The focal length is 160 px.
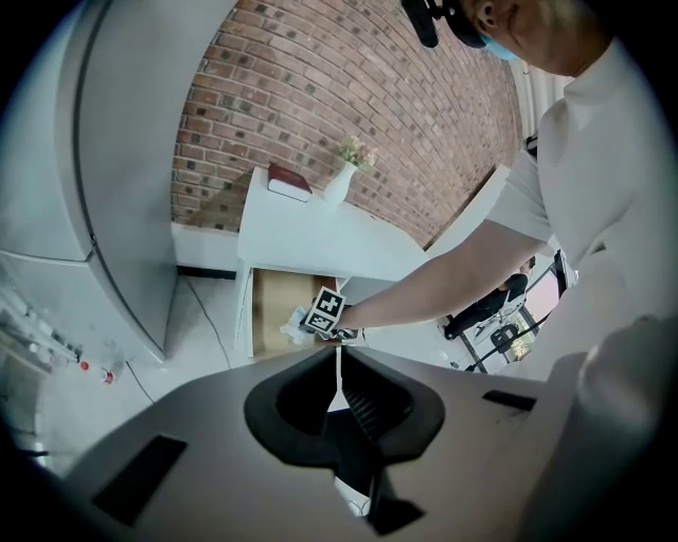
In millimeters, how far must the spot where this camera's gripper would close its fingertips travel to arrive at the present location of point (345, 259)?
377

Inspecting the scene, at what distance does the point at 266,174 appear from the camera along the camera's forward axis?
2.039 ft

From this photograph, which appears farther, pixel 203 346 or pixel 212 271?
pixel 212 271

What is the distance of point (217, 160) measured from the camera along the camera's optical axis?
537 mm

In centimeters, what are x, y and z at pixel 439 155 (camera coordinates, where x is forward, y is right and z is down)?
(93.5, 71.4, -84.9)

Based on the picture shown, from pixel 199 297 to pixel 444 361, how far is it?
8.506 ft

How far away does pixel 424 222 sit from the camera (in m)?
1.49

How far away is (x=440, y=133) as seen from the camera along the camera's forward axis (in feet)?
2.64

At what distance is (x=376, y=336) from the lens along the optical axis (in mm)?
1418

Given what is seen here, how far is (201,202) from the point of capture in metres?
0.64

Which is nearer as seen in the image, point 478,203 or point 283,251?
point 283,251

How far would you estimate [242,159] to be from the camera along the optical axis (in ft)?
1.92

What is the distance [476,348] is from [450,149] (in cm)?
317.8

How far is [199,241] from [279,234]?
77.1 centimetres

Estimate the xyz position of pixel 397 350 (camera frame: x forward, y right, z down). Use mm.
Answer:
(1419, 535, 806)

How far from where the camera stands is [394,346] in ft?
4.71

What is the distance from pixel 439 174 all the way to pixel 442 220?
2.079 feet

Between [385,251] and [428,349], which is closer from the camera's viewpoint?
[385,251]

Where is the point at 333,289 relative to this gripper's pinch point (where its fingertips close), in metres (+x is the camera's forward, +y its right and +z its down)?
(0.465, -0.044, 0.022)

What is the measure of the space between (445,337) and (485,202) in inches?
76.87

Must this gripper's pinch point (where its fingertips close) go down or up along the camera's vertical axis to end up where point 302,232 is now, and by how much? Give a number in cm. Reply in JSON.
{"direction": "up", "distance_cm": 15.9}

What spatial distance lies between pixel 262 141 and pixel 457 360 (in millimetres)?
3086

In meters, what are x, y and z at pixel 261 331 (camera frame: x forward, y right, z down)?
(0.451, -0.257, 0.199)

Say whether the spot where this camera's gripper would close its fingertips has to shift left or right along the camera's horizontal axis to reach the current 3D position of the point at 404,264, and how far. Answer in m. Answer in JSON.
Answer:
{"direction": "right", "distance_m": 0.292}

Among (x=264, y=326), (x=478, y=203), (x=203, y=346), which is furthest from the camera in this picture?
(x=478, y=203)

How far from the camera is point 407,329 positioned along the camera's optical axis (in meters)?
1.73

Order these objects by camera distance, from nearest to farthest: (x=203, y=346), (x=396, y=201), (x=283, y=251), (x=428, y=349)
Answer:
1. (x=283, y=251)
2. (x=203, y=346)
3. (x=396, y=201)
4. (x=428, y=349)
